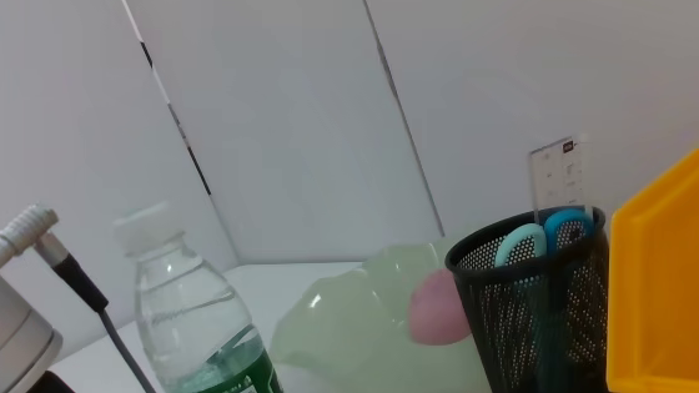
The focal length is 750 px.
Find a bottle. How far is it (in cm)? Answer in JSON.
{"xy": [214, 364], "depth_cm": 40.4}
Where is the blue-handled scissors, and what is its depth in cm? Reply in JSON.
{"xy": [553, 222], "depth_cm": 35.1}
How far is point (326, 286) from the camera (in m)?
0.59
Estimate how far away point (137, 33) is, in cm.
93.8
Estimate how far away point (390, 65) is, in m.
0.68
